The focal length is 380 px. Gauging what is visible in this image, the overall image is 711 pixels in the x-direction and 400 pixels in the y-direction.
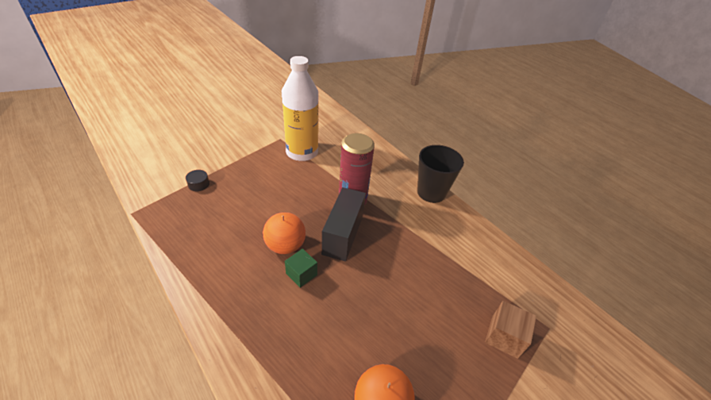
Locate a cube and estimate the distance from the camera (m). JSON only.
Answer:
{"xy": [301, 267], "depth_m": 0.553}

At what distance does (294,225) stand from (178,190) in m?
0.257

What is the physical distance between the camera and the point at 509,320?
50.6 centimetres

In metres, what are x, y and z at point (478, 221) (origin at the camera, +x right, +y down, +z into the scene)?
(0.223, 0.039, 0.691)

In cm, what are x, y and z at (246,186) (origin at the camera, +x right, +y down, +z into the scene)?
(-20.2, -2.4, 71.0)

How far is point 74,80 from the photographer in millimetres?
925

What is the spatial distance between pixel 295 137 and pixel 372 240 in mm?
253

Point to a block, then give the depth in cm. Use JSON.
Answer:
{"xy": [343, 224], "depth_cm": 58.4}

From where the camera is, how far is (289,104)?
687mm

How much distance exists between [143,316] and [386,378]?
1.272 metres

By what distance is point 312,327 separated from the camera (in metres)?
0.526

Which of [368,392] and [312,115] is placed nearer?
[368,392]

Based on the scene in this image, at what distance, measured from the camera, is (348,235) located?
57.0cm

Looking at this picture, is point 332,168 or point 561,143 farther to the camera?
point 561,143

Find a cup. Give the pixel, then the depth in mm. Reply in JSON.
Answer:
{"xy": [434, 180], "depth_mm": 667}

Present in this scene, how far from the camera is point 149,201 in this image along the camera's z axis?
2.194 feet

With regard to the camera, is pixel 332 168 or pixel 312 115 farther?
pixel 332 168

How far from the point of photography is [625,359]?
527 millimetres

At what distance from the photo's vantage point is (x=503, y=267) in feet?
2.045

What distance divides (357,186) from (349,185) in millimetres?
13
